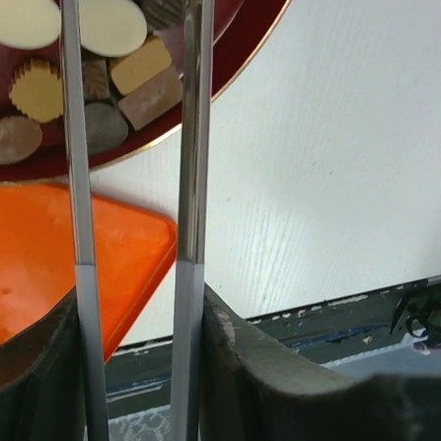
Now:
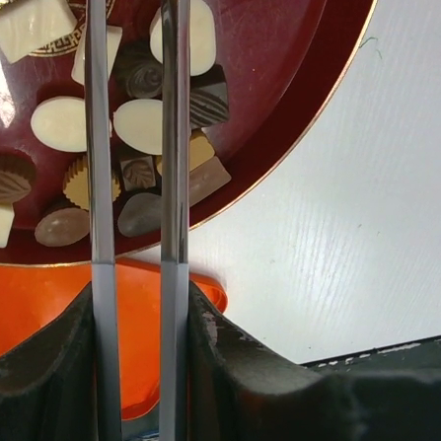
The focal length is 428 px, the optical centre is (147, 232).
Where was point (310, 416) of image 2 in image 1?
on the gripper
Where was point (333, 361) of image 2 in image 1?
[287, 313]
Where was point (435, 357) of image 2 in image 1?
[380, 310]
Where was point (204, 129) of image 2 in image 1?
[160, 32]
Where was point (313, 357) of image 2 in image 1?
[267, 309]
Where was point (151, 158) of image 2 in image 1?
[105, 61]
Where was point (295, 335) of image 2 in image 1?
[251, 284]
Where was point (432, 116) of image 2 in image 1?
[384, 46]
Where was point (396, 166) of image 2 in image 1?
[349, 98]
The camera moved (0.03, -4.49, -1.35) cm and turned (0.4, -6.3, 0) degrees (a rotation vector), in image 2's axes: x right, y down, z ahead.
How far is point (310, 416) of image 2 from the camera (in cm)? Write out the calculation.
In image 1: it moves with the camera, so can't triangulate
Depth by eye ≈ 3.7 cm
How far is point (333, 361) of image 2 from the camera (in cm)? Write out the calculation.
In image 1: (287, 313)
Lens distortion: small
With the camera's turn undone = (287, 313) rotated by (-0.4, 6.3, 0) degrees = (342, 320)
Shift in y = 320 - 361 = -41 px
Pixels from centre = 320 - 232 = 88 px
Depth = (focal length × move down - pixels from centre × move ahead) / shift = (428 × (-4.49) - 88 × (-1.35)) / (-41) = (-1921.72 - (-118.8)) / (-41) = -1802.92 / (-41) = 44.0 cm
